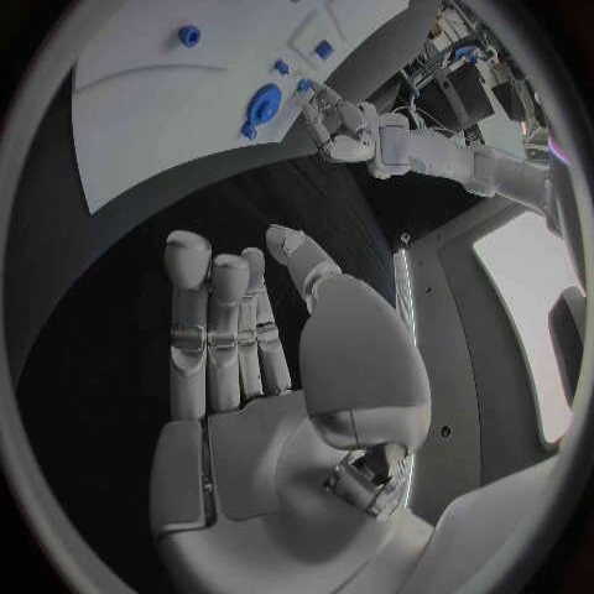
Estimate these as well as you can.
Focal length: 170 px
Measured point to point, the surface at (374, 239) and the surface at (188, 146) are 2.284 meters apart.
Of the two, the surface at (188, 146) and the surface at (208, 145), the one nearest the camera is the surface at (188, 146).
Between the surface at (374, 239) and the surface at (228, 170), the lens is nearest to the surface at (228, 170).
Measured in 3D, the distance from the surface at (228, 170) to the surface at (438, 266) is 2.663 meters.
